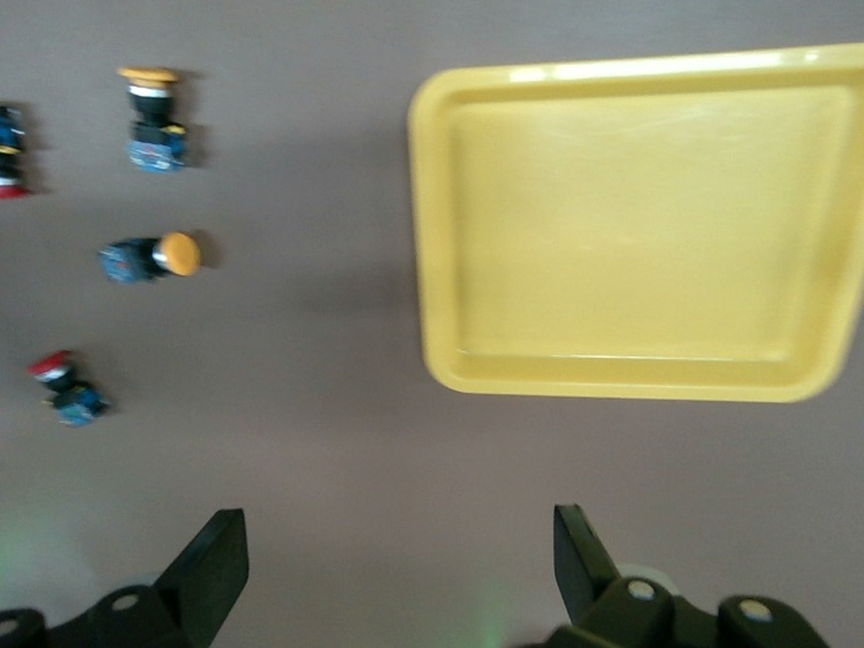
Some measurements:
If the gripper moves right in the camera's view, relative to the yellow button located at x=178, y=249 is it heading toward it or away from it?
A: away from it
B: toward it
A: away from it
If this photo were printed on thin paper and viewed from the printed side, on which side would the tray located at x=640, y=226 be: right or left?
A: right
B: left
A: right
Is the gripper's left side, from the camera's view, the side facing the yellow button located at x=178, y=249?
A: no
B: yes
B: yes
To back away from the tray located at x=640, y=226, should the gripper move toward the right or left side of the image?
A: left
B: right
A: left
